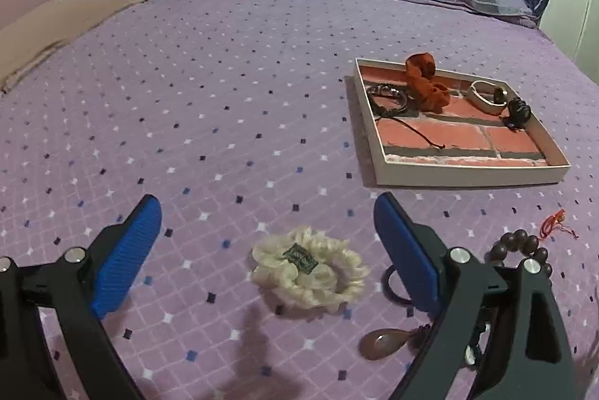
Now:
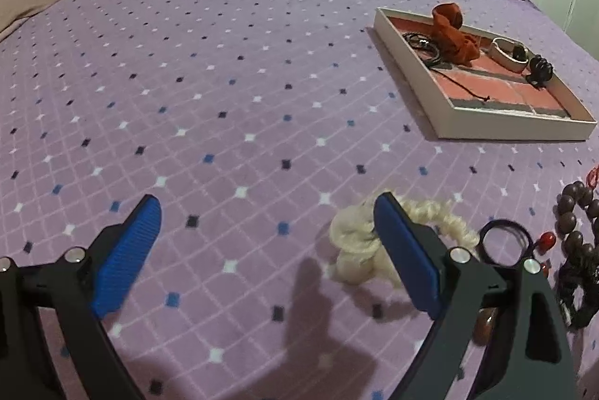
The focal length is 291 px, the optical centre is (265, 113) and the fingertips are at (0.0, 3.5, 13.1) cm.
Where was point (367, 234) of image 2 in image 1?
[281, 255]
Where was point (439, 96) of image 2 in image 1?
[379, 150]
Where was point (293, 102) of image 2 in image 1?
[258, 150]
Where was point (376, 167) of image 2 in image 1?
[308, 207]
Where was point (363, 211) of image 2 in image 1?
[284, 239]
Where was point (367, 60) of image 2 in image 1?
[334, 111]
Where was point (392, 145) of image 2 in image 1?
[330, 189]
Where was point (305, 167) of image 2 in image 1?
[252, 203]
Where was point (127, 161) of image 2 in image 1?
[131, 188]
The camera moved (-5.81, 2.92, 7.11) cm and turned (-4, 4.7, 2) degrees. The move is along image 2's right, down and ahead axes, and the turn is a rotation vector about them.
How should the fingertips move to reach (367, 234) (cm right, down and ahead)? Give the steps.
Match in image 1: (281, 255)
Lens distortion: too large to triangulate
Depth by eye ≈ 14.0 cm
Right of the camera ≈ 5.5 cm
Down from the camera ≈ 6.5 cm
From the fingertips = (right, down, depth) − fingertips = (5.5, 6.5, 14.0) − (0.0, 3.5, 13.1) = (5.5, 3.0, 0.9) cm
Would the fingertips close on that exact spot? no
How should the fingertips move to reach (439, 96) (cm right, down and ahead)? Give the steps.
Match in image 1: (379, 150)
Lens distortion: too large to triangulate
Depth by eye ≈ 22.4 cm
Right of the camera ≈ 15.3 cm
Down from the camera ≈ -1.5 cm
From the fingertips = (right, down, depth) − fingertips = (15.3, -1.5, 22.4) − (0.0, 3.5, 13.1) = (15.3, -5.0, 9.3) cm
Would the fingertips close on that exact spot? no
